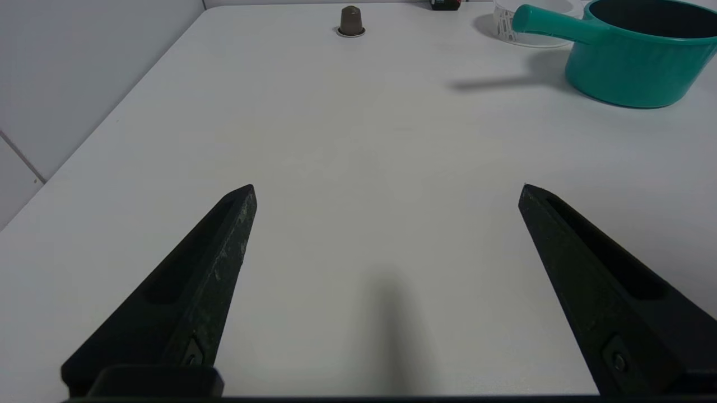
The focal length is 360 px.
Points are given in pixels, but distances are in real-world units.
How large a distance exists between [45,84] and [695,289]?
446 millimetres

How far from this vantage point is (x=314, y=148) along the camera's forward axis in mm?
289

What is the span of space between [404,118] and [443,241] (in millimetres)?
137

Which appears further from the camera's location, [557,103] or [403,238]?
[557,103]

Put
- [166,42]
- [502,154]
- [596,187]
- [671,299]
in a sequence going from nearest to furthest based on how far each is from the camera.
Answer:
[671,299] < [596,187] < [502,154] < [166,42]

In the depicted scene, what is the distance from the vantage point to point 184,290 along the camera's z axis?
0.076 m

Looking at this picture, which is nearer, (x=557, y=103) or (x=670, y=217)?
(x=670, y=217)

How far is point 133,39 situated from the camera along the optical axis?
37.4 centimetres

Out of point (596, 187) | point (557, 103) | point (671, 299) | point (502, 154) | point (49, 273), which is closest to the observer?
point (671, 299)

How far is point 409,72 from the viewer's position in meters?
0.378

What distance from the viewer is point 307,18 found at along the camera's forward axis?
501mm

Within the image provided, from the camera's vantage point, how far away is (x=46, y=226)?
0.781 feet

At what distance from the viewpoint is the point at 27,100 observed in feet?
0.839

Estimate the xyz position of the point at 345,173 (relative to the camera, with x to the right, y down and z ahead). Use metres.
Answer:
(-0.009, -0.023, 0.267)

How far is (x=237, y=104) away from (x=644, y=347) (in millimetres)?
342

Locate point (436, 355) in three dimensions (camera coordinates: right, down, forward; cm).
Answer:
(3.7, 7.2, 17.2)

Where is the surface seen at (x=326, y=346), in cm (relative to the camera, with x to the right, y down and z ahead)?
(-1.5, 7.0, 17.7)

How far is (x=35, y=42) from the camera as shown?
0.858 feet

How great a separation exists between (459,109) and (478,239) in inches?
5.96

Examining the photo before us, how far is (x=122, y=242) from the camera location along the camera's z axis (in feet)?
0.744

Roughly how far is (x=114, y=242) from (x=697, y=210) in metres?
0.375

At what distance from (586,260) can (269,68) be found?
379 mm

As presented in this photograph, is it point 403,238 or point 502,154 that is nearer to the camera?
point 403,238
